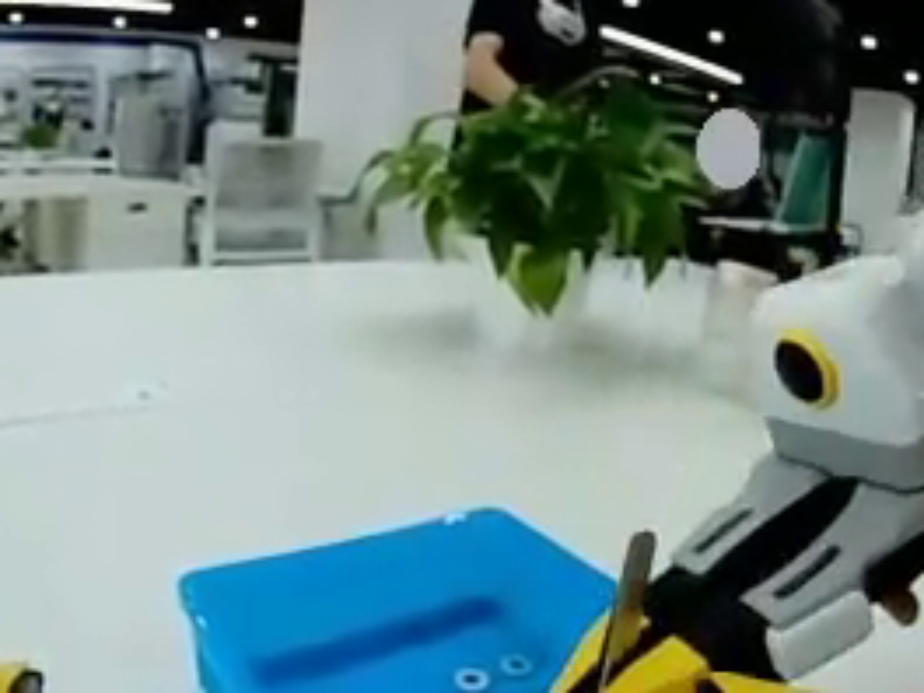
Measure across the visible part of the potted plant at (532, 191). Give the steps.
True size ≈ 22.4 cm
Edge pixels: (510, 103), (562, 303)
Size in the image = √((562 − 510)² + (303 − 103)²) = 207 px
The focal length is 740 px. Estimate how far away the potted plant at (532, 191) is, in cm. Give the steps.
Distance = focal length × true size / size in the image = 740 × 22.4 / 207 = 80.1 cm
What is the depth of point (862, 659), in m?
0.302
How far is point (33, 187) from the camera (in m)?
2.710
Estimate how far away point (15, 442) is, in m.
0.496
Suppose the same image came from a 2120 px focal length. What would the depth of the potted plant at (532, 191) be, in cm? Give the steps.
Distance = focal length × true size / size in the image = 2120 × 22.4 / 207 = 229.4 cm
